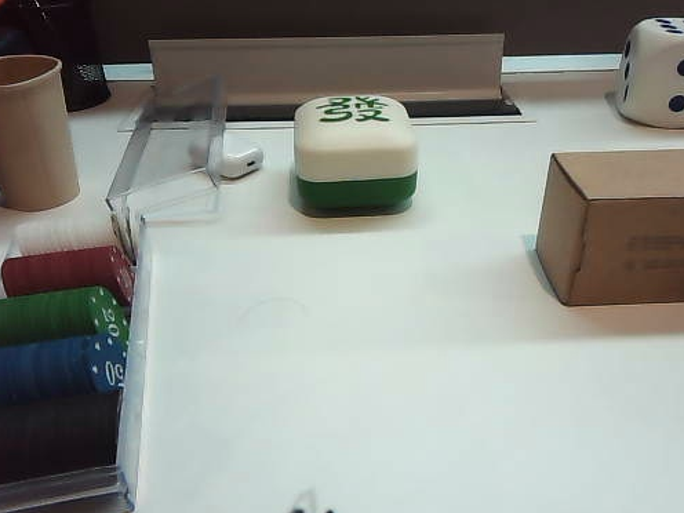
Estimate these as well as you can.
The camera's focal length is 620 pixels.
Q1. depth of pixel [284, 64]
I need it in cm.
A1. 66.6 centimeters

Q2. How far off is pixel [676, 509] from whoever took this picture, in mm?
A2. 237 millimeters

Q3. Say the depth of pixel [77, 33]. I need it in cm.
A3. 63.1 centimeters

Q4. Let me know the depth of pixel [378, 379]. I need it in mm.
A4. 305 millimeters

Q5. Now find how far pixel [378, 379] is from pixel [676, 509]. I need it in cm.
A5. 13.8 centimeters

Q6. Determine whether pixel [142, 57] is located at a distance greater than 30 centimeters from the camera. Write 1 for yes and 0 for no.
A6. 1

